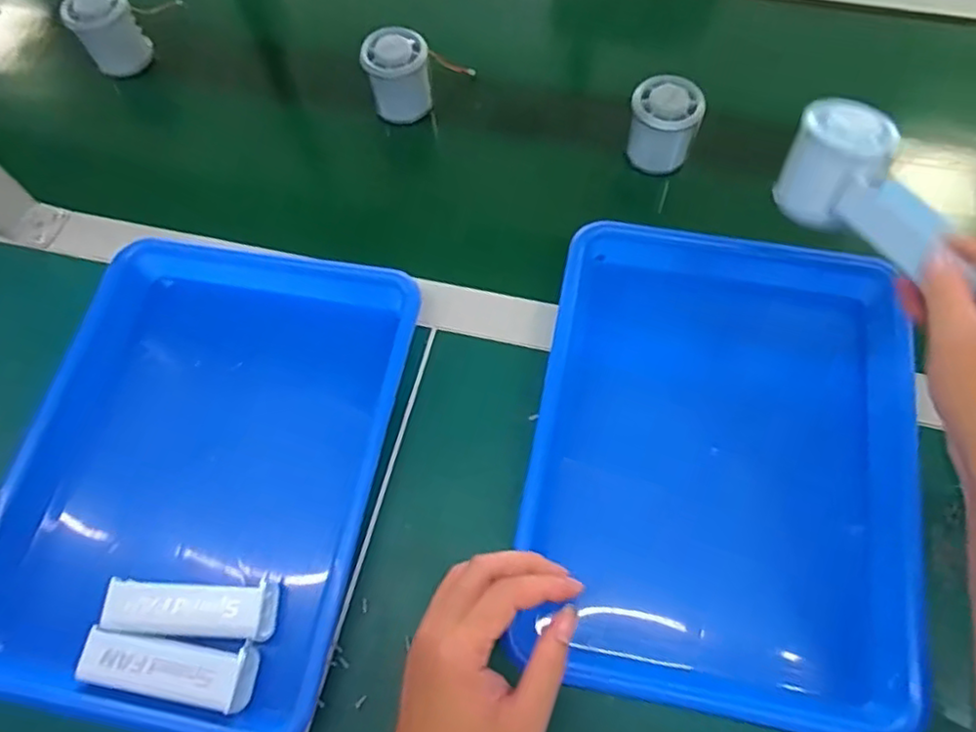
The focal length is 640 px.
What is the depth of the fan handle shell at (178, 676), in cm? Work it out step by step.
Edges: (77, 663), (255, 682)
Actual size: about 11.2 cm
Size in pixels = sqrt((255 - 77)^2 + (682 - 663)^2) = 179 px
Distance from the camera = focal length * actual size / size in pixels = 640 * 11.2 / 179 = 40.0 cm
